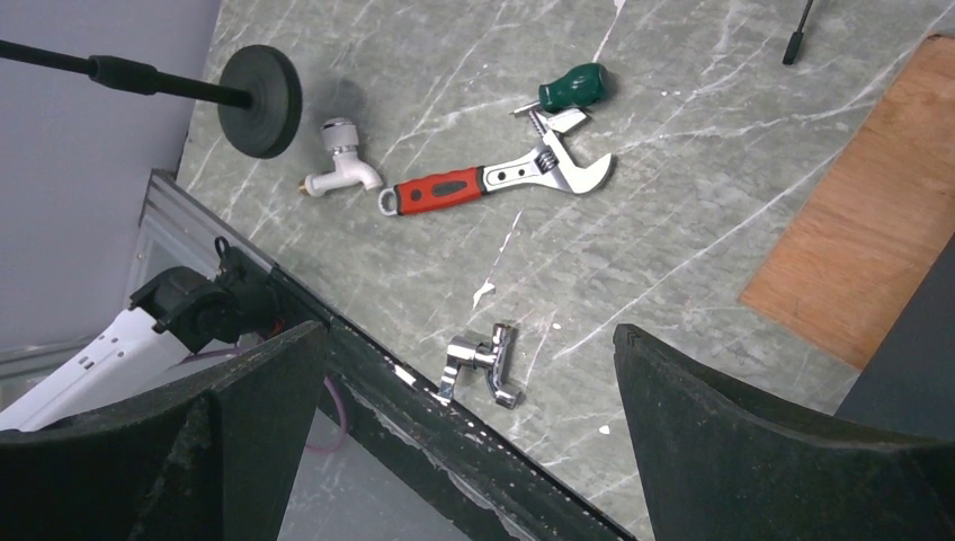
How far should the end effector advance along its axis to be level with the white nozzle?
0.343 meters
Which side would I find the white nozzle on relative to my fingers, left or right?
left
